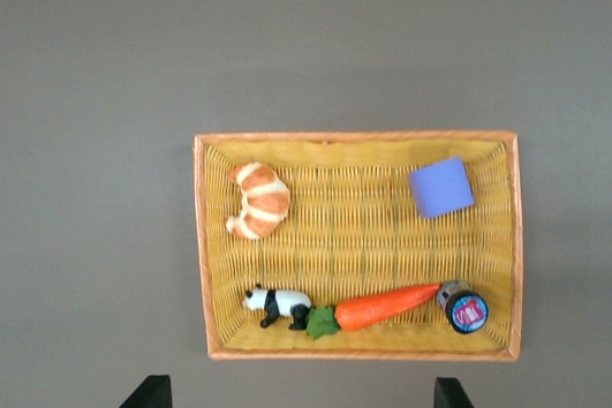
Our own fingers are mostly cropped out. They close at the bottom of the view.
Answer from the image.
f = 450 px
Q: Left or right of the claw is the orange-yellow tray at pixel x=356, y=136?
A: right
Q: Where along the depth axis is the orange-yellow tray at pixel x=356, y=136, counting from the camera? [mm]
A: approx. 541mm
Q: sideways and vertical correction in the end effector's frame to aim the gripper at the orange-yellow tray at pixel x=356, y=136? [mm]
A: 41mm right and 148mm up
